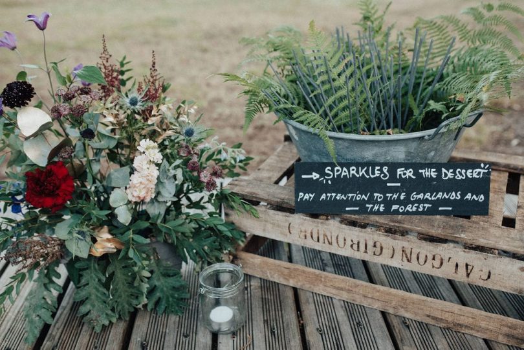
Question: What's the glass jar near <222, 297>'s width? A rough figure will do.
Answer: Something like 8 cm.

Question: Grasp planning: width of the red carnation near <49, 186>? A rough figure will do.
Answer: Maybe 7 cm.

Question: Roughly how long would you say the glass jar near <222, 297> is? A rough figure will do.
Answer: Around 13 cm, longest side.

Question: What is the real-world size of the galvanized metal tub near <383, 144> at its longest? A rough figure will do.
Answer: 32 cm end to end.

Question: Please estimate the real-world length of the chalkboard sign near <392, 189>, taking its longest visible dimension. A rough figure will do.
Answer: 33 cm or so.

